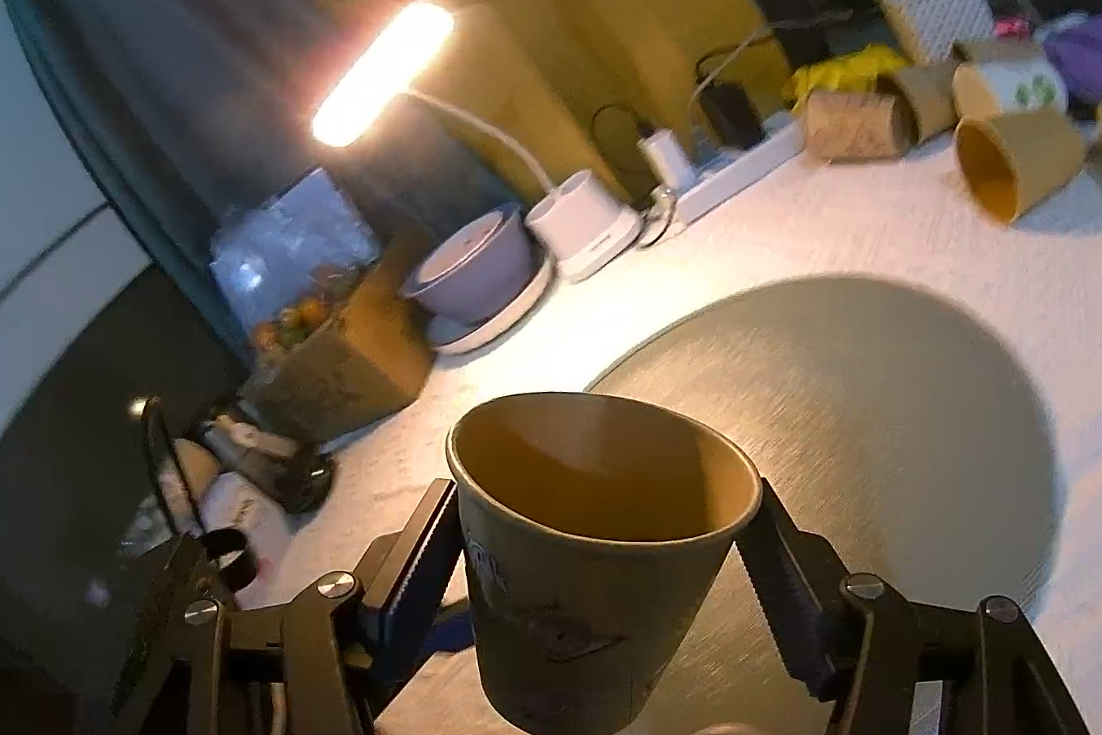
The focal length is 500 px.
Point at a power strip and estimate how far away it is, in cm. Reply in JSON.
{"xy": [783, 145], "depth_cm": 46.2}
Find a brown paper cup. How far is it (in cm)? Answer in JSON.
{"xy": [603, 512], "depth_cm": 13.8}
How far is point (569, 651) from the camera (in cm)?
9.1
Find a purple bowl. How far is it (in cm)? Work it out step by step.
Position in the image: (480, 270)
Edges: (431, 312), (525, 229)
Apparent size = √((525 - 431)² + (312 - 229)²) = 125 px
True size ≈ 13.8 cm
Depth = focal length × true size / apparent size = 500 × 13.8 / 125 = 55.2 cm
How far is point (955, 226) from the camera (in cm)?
26.5
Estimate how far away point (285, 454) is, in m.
0.517
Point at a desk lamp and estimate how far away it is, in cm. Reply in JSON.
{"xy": [580, 222], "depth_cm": 54.5}
